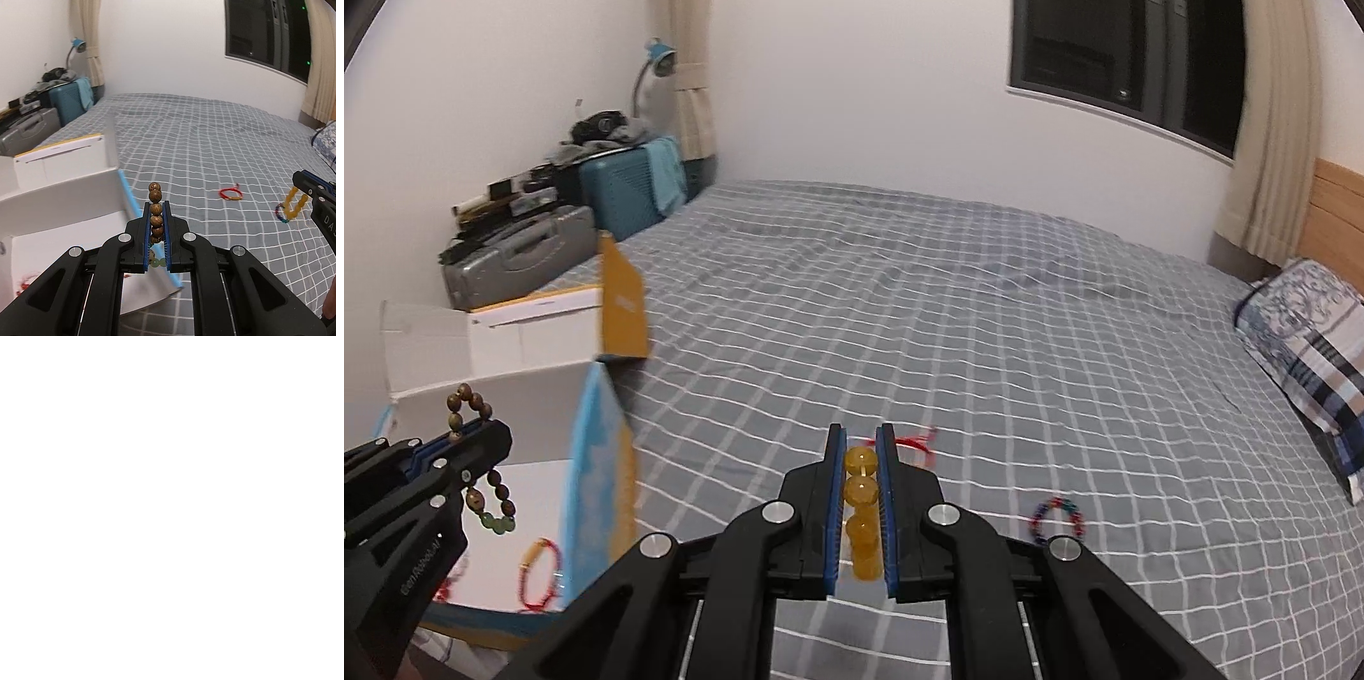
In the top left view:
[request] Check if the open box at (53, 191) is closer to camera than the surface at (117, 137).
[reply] yep
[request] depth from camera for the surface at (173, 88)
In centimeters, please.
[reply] 110.7 cm
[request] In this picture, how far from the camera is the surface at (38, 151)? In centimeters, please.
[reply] 38.3 cm
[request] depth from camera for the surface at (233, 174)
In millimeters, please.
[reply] 505 mm
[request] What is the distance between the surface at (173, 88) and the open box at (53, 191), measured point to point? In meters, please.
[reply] 1.117 m
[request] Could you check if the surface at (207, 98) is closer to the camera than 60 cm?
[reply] nope
